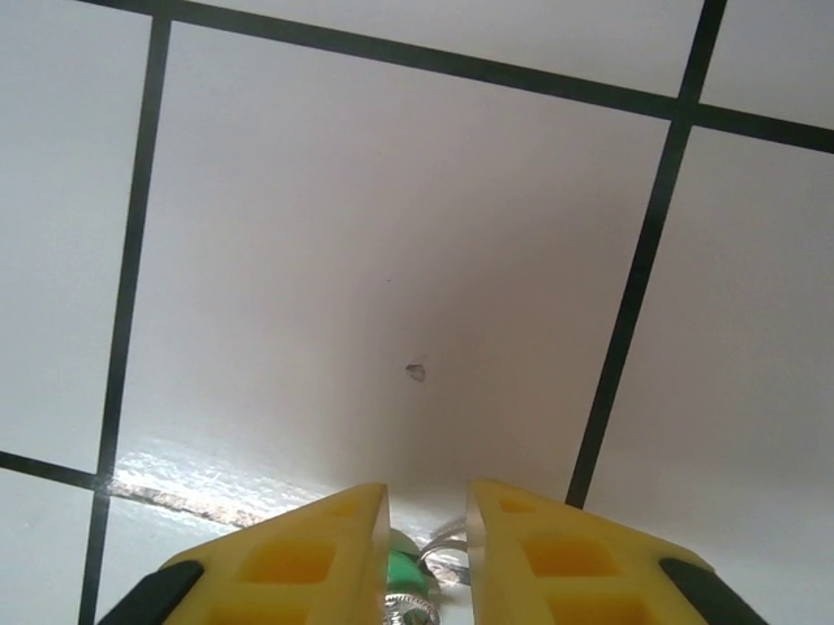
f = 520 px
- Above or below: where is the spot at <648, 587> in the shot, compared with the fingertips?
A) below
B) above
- A
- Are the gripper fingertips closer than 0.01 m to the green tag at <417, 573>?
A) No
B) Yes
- A
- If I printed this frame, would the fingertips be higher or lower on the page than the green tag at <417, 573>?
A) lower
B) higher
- B
